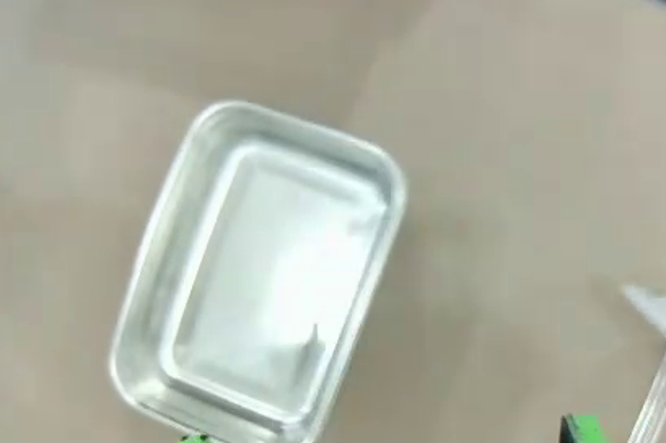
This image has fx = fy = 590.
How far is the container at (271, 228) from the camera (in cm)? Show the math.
Real span ≈ 14.8 cm
Edge pixels: (144, 239), (362, 320)
Apparent span = √((362 - 144)² + (320 - 239)²) = 233 px
Distance from the camera = focal length · real span / apparent span = 590 · 14.8 / 233 = 37.5 cm
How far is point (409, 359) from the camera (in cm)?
37.3
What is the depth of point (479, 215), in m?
0.38
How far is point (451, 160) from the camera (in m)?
0.38
